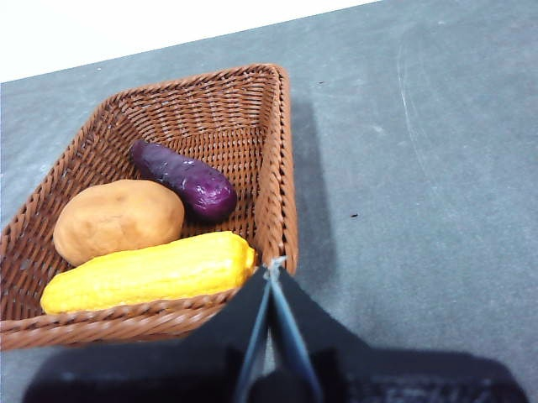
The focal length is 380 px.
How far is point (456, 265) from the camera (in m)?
0.242
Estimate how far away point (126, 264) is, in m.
0.225
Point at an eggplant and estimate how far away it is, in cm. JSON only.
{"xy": [184, 178], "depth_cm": 27.7}
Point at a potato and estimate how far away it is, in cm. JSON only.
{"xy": [118, 220], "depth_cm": 23.5}
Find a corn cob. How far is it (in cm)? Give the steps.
Position in the image: (152, 269)
Edges: (42, 295), (254, 255)
Apparent size = sqrt((254 - 42)^2 + (295 - 255)^2) = 216 px
Real size ≈ 12.9 cm
Distance = focal length * real size / apparent size = 380 * 12.9 / 216 = 22.7 cm
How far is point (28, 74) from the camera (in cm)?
72.4
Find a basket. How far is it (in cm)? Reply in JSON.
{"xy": [272, 159], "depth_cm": 26.4}
